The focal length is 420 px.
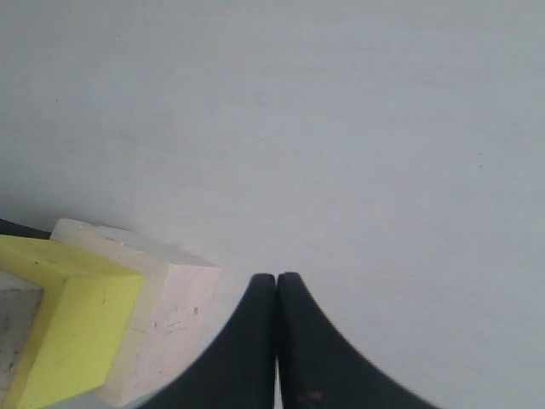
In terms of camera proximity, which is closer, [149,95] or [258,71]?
[258,71]

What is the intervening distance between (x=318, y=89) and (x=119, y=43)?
0.602 feet

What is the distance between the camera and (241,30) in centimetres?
33.8

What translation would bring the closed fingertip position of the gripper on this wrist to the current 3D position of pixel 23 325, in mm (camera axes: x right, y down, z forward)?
(-100, 21, 48)

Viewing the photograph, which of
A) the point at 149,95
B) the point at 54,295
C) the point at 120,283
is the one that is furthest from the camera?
the point at 149,95

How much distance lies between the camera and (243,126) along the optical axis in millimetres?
319

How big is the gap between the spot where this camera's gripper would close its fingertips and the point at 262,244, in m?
0.177

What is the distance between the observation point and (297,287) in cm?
10.5

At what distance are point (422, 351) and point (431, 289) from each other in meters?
0.037

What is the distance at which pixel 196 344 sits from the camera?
11.12 inches

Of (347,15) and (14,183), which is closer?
(347,15)

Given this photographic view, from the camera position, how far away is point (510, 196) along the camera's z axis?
0.263 metres

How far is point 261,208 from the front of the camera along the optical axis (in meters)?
0.302

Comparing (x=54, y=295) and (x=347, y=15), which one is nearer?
(x=54, y=295)

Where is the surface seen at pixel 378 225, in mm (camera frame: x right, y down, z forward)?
(71, 26, 279)

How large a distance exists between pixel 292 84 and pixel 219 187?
0.311 ft

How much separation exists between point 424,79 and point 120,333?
248mm

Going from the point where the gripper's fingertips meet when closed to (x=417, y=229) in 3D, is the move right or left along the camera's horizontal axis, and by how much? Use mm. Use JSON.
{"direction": "right", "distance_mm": 93}

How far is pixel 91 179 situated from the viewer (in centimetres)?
34.5

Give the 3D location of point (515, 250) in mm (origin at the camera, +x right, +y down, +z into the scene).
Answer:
(148, 39, 256)

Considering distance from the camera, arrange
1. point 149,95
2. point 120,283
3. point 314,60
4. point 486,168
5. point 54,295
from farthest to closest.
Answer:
1. point 149,95
2. point 314,60
3. point 486,168
4. point 120,283
5. point 54,295

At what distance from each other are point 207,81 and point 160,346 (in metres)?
0.200

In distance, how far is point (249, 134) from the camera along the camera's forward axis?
317mm

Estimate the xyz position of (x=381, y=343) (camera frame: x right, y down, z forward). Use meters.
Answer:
(0.068, 0.098, 0.264)

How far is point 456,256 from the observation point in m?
0.263

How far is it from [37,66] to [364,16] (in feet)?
0.952

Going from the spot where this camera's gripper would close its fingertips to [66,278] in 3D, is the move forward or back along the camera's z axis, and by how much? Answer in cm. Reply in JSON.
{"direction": "forward", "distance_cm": 6.0}
